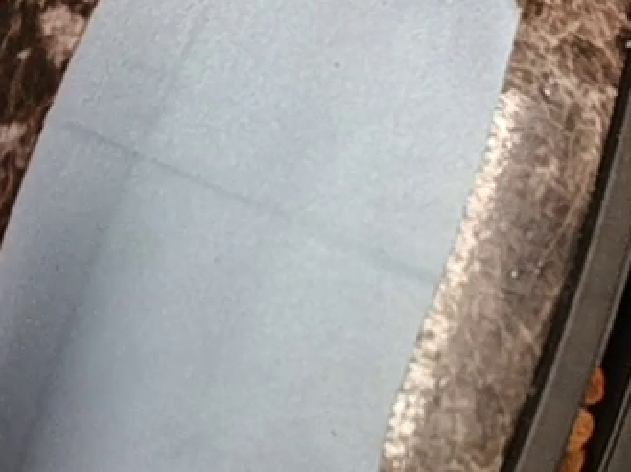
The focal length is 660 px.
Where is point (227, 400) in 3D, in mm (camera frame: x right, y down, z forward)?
(-14, 26, 101)

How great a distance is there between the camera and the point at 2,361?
9.8 cm

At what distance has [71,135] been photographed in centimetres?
10.0

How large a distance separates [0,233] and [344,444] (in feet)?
0.217

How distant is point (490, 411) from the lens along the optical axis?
106 mm

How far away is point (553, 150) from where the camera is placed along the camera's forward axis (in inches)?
4.38

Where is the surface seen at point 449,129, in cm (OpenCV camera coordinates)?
(2.3, -1.8, 10.9)

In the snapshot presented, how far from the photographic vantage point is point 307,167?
0.347ft

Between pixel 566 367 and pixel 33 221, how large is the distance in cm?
9.3

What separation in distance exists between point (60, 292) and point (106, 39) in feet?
0.137

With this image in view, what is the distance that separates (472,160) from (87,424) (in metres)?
0.077

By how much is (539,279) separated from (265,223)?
0.048 metres

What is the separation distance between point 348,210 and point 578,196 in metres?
0.042

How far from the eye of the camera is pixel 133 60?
102mm

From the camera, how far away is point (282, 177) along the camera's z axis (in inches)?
4.14

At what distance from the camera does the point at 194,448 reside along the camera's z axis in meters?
0.100

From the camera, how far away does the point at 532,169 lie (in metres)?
0.111

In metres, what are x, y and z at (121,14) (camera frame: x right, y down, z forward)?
(-0.032, -0.037, 0.103)
